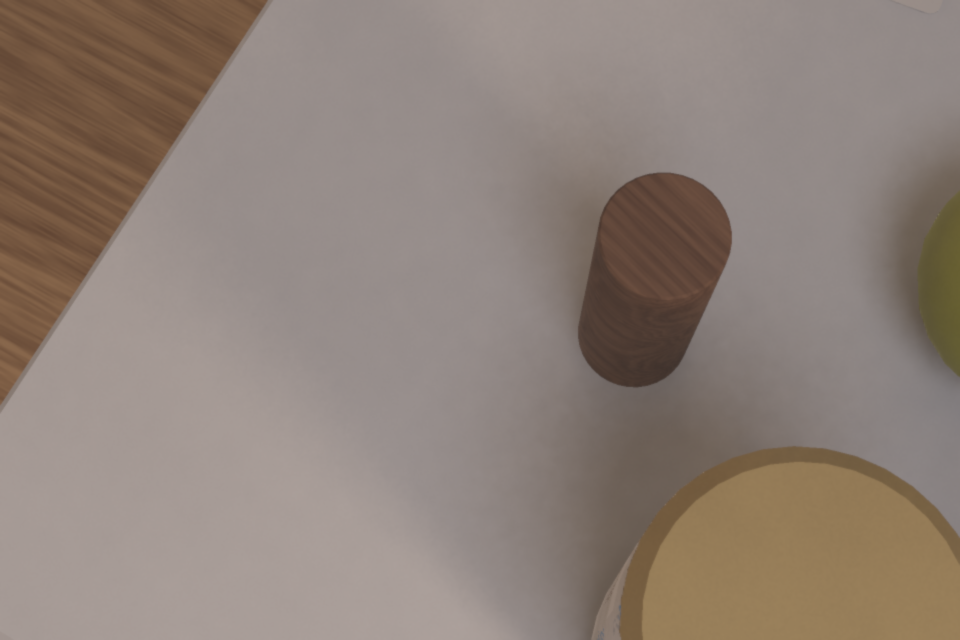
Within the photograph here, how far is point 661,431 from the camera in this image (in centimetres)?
46.3

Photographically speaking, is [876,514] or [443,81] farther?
[443,81]

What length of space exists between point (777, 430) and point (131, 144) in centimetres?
95.4

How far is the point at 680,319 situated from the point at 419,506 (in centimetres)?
9.7

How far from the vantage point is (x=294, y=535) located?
0.456 meters

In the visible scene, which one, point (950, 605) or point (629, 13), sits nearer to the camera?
point (950, 605)

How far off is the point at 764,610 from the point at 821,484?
0.092 ft

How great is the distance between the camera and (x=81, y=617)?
0.450 metres

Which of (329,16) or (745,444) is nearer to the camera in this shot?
(745,444)

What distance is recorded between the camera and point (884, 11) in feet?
1.624

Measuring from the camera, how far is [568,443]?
0.462 metres

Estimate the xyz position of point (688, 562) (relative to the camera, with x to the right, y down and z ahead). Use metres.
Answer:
(0.042, 0.048, 0.344)

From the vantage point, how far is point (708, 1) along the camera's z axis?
19.53 inches

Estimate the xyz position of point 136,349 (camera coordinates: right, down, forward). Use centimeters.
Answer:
(-9.4, 0.8, 46.9)

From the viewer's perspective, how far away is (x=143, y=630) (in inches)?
17.68

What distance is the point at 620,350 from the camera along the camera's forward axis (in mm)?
432

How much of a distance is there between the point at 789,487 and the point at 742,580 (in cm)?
2.1
